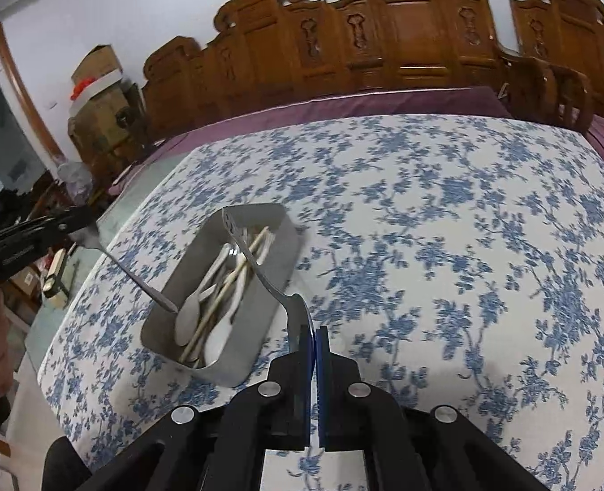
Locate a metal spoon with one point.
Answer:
(265, 278)

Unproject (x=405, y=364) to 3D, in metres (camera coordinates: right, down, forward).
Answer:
(0.087, 0.099, 0.206)

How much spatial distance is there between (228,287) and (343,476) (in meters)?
0.236

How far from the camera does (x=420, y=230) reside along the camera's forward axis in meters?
0.300

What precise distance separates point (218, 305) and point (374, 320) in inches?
6.95

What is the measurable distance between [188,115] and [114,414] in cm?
170.6

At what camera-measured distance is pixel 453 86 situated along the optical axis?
87.8 centimetres

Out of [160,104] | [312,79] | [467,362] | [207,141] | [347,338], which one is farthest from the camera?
[160,104]

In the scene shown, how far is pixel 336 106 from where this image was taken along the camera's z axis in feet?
3.260

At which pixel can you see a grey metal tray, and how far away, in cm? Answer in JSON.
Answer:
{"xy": [234, 361], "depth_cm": 22.3}

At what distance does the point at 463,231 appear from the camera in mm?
278

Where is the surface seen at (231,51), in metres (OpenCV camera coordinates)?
(-0.383, -1.043, 1.176)

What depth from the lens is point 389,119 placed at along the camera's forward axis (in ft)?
1.756

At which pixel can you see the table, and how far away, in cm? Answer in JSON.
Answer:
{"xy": [472, 233], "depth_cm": 27.3}

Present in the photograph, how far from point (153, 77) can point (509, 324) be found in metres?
2.120

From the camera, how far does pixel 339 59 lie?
102.2 cm

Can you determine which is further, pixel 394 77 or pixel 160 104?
pixel 160 104

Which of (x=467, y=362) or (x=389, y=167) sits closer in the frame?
(x=467, y=362)

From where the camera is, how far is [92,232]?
18.9 cm

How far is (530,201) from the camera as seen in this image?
27.3 centimetres
